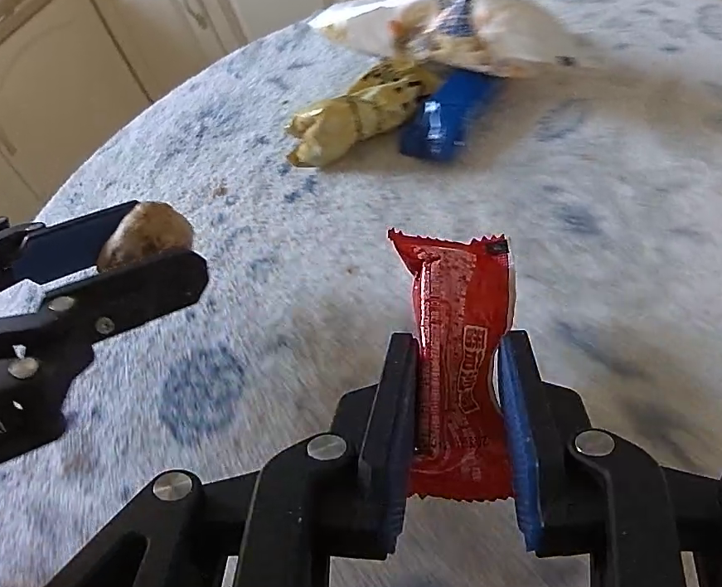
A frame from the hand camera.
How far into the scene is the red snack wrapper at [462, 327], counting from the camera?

Roughly 12.1 cm from the viewpoint.

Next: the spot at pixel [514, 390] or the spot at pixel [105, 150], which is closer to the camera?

The spot at pixel [514, 390], I think.

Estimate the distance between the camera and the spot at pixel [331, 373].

16.7 cm from the camera.

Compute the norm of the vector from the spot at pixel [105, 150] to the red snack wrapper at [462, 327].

It comes to 32.7 cm.

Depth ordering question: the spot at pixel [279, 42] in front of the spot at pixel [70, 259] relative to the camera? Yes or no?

No

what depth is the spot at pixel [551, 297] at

Roughly 15.3 cm.

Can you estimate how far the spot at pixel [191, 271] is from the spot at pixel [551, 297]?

Best guess: 11.0 cm.

